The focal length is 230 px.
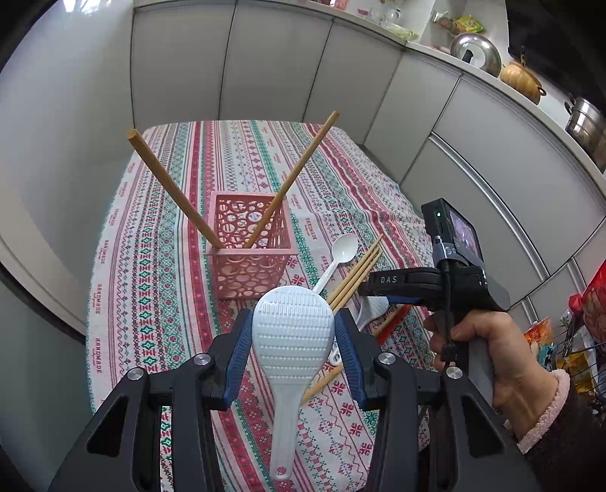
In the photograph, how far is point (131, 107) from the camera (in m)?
0.65

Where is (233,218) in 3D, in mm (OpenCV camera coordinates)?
(-67, -40, 242)

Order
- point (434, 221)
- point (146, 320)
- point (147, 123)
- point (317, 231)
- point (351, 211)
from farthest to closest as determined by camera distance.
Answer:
point (147, 123) → point (351, 211) → point (317, 231) → point (146, 320) → point (434, 221)

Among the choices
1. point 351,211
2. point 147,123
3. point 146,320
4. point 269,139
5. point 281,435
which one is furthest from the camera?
point 147,123

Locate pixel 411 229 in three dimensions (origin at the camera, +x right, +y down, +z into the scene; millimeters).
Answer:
(229, -52, 424)

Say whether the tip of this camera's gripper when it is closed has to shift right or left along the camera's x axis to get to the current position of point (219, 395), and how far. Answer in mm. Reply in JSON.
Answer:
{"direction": "left", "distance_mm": 25}

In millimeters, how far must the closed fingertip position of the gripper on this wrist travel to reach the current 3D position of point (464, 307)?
142

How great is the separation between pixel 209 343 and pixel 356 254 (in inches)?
9.67

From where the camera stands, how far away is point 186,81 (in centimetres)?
67.4

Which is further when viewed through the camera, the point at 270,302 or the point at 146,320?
the point at 146,320

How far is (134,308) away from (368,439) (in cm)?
31.1

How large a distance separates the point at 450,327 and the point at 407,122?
1.07 metres

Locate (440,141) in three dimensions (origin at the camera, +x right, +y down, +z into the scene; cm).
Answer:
(59.3, -47.1, 73.7)

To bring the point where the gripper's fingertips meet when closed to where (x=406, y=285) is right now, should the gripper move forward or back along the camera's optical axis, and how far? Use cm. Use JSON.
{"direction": "forward", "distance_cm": 5.7}

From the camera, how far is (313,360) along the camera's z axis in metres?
0.12

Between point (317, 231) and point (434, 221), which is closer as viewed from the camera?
point (434, 221)

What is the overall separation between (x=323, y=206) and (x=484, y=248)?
26.59 inches

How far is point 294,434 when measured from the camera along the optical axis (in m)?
0.10

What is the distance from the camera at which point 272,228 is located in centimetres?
25.5

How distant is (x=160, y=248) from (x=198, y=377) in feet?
0.86

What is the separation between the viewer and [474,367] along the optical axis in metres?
0.13

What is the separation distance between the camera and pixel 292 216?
36.3cm

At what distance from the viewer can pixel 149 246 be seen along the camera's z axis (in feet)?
0.89

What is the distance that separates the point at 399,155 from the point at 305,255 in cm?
95.8

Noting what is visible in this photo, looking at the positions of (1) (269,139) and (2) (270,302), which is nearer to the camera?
(2) (270,302)

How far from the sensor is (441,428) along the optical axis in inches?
1.89

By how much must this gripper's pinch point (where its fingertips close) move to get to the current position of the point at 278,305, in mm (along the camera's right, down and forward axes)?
(-9, -8, -9)
